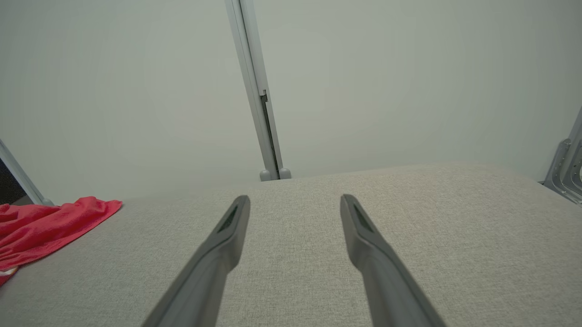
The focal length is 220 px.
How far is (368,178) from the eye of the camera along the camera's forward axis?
1.359ft

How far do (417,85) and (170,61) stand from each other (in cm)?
74.0

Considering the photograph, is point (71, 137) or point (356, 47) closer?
point (356, 47)

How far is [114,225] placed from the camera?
38.9 cm

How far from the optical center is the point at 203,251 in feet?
0.242

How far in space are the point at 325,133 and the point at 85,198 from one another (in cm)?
63.9

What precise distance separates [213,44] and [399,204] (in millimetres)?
646

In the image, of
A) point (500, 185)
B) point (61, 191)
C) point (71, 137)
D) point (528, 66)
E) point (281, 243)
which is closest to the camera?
point (281, 243)

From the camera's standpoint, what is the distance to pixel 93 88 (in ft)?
2.300

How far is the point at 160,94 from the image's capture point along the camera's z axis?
70.4 cm

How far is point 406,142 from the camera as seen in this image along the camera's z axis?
74.6 centimetres

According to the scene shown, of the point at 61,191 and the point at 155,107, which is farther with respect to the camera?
the point at 61,191

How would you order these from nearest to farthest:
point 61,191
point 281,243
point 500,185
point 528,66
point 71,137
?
point 281,243, point 500,185, point 528,66, point 71,137, point 61,191

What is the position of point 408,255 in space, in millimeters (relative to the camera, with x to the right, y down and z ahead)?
(128, 82, 244)

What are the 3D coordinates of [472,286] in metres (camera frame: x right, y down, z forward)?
(0.170, 0.099, 0.204)

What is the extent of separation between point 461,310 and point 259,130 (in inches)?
26.69

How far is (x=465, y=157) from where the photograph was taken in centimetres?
75.3

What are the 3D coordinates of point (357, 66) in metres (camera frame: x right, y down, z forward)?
(0.190, -0.332, 0.644)

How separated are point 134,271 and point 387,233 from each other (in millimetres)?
317

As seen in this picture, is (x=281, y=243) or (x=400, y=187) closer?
(x=281, y=243)

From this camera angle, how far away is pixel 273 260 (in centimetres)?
25.9

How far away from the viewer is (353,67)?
0.647 meters

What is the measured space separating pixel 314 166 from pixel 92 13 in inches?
31.54
